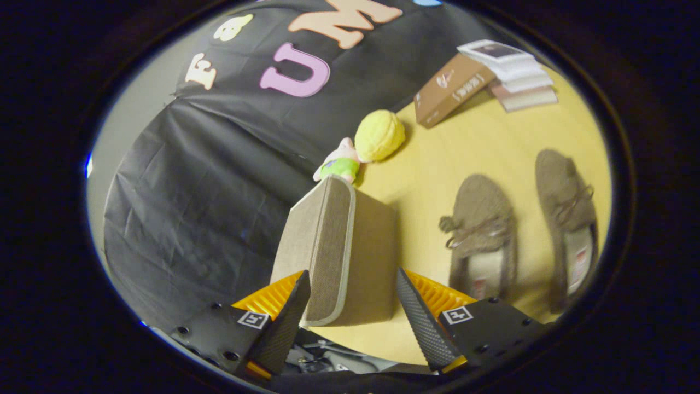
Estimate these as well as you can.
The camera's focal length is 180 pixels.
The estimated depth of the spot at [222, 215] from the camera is 0.72 metres.
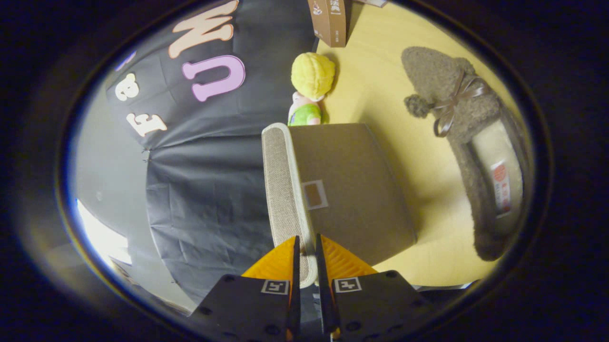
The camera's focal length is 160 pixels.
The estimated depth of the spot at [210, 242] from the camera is 0.75 metres.
